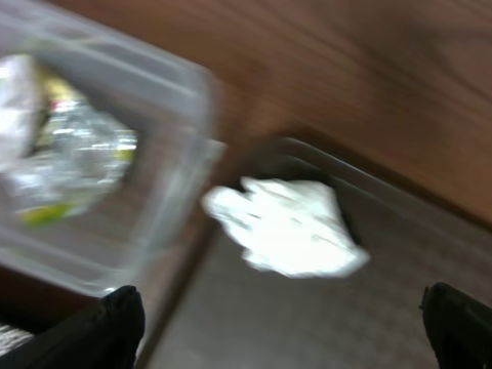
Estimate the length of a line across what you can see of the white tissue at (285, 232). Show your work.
Actual span ≈ 7.1 cm
Edges: (283, 273), (288, 181)
Span in the image = √((288 − 283)² + (273 − 181)²) = 92 px
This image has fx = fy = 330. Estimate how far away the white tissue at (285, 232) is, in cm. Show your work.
Depth = focal length × actual span / span in the image = 330 × 7.1 / 92 = 25.5 cm
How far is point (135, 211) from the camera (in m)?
0.266
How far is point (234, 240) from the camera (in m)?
0.264
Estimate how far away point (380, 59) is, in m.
0.295
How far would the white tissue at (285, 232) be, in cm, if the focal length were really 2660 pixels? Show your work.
Depth = focal length × actual span / span in the image = 2660 × 7.1 / 92 = 205.3 cm
